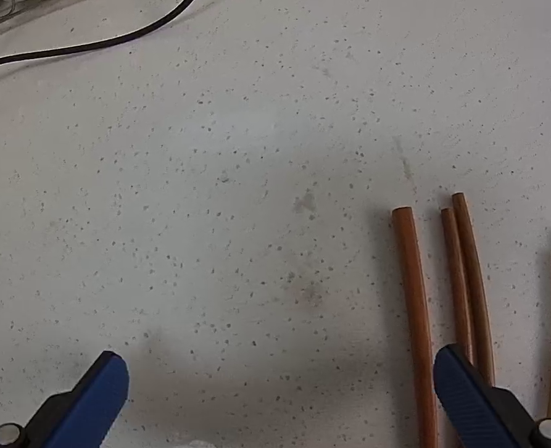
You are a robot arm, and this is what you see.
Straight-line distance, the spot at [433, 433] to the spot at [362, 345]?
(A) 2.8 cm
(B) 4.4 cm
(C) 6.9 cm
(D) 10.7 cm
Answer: (B) 4.4 cm
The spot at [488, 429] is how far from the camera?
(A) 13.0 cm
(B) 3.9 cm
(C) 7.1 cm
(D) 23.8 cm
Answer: (C) 7.1 cm
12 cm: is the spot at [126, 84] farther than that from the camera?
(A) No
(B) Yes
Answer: (B) Yes
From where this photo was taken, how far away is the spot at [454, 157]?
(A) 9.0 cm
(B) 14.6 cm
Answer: (B) 14.6 cm
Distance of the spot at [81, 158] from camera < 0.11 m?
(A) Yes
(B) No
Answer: (B) No
